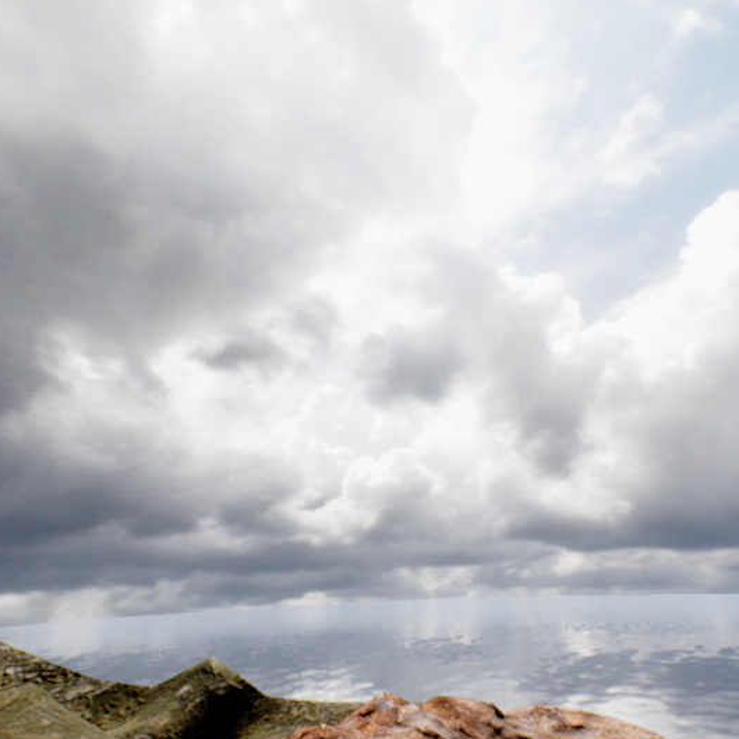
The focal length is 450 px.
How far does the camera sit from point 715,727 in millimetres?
63466

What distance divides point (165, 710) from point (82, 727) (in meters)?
17.3

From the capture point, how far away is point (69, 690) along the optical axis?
35285mm

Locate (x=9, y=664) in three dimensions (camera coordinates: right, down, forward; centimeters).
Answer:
(-2966, 2479, 3714)

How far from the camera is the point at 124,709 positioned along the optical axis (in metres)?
33.1

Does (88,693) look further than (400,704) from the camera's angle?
Yes

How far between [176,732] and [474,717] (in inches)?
795

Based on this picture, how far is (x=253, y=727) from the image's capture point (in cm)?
2990

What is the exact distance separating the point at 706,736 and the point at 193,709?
7643 centimetres

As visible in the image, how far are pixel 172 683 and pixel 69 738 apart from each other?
21814mm

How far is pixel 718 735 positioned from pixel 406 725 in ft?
235

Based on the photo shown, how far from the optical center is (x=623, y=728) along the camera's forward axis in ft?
111

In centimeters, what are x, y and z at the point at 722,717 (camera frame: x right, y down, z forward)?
(5959, 5873, 6728)

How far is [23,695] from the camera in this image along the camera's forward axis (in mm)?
16666

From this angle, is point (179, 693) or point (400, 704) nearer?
point (400, 704)

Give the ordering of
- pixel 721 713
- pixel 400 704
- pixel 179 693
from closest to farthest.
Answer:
pixel 400 704 < pixel 179 693 < pixel 721 713

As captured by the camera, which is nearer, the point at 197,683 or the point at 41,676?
the point at 197,683

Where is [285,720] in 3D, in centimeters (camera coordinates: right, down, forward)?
(-581, 2507, 3025)

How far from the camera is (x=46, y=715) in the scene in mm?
16184

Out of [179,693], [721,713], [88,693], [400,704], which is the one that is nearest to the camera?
[400,704]

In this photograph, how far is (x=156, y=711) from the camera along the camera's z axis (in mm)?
30674

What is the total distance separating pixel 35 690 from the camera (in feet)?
56.7

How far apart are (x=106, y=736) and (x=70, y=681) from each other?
26096mm
